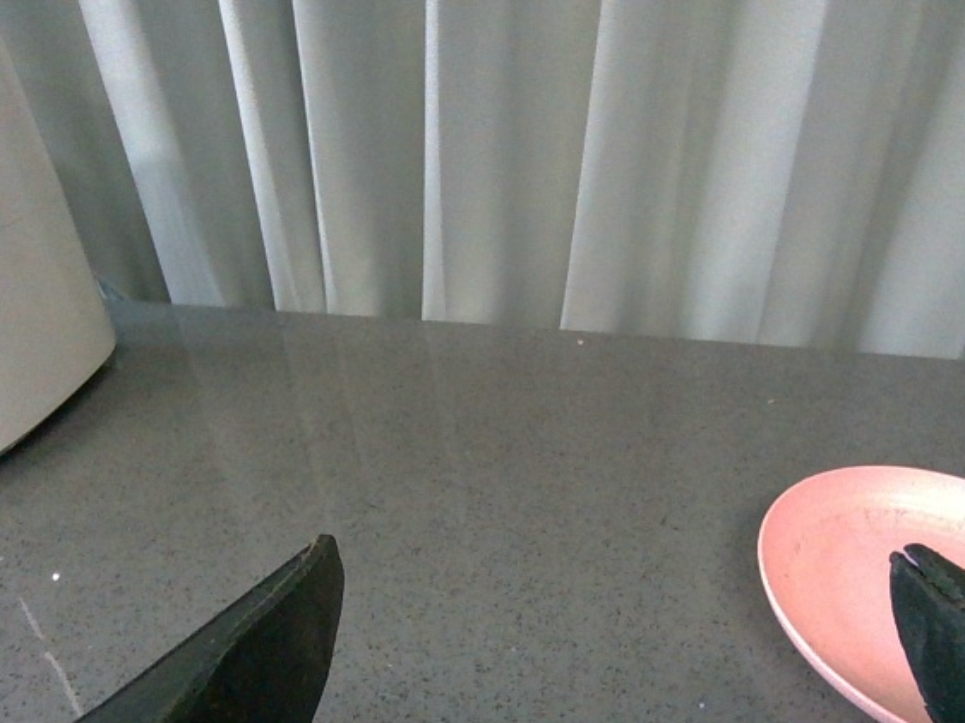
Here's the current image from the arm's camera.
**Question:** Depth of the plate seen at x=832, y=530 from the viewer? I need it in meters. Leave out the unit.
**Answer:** 0.463

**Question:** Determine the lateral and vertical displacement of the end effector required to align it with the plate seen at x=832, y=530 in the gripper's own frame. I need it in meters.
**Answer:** 0.185 right / 0.226 down

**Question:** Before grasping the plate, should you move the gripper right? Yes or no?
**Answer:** Yes.

